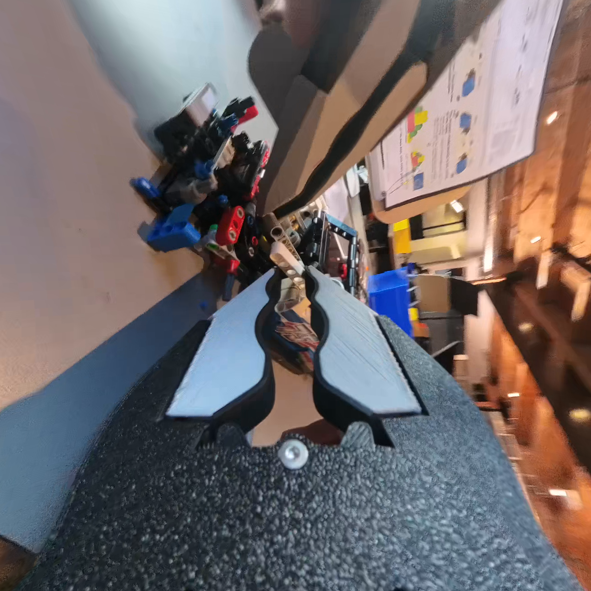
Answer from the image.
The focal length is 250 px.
1. Depth to the spot at pixel [490, 513], please. Give it in centimeters. A rough figure will do.
5 centimetres
2. Depth to the spot at pixel [428, 356], please. Give it in centimeters. A rough figure will do.
8 centimetres
3. Depth to the spot at pixel [193, 167], please. Give it in centimeters. A rough figure will do.
12 centimetres
4. Depth to the spot at pixel [45, 411], please. Give it in centimeters. A rough figure will do.
7 centimetres
5. Depth to the spot at pixel [569, 469], please. Give it in centimeters. A rough figure will do.
413 centimetres
